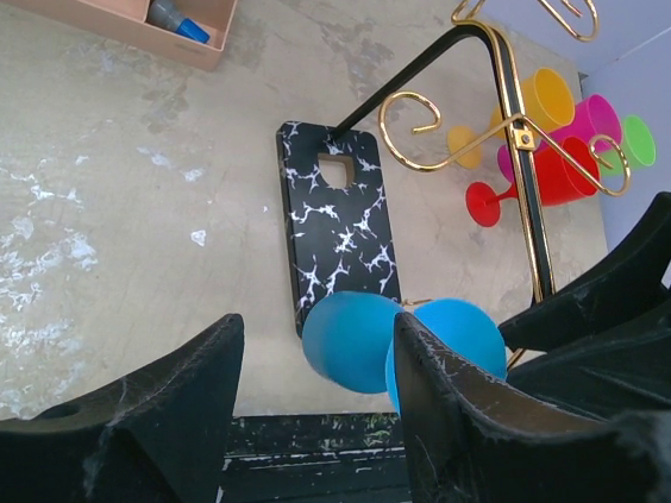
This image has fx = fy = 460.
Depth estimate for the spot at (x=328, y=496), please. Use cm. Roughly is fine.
Its depth is about 49 cm.
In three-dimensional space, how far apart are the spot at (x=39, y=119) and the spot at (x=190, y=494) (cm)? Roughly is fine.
Estimated: 46 cm.
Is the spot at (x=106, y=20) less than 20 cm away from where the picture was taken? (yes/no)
No
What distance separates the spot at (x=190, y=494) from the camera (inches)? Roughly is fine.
Roughly 4 in.
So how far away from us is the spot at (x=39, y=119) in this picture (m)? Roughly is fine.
Maybe 0.44 m.
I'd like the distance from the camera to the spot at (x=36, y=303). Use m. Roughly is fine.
Looks like 0.41 m.
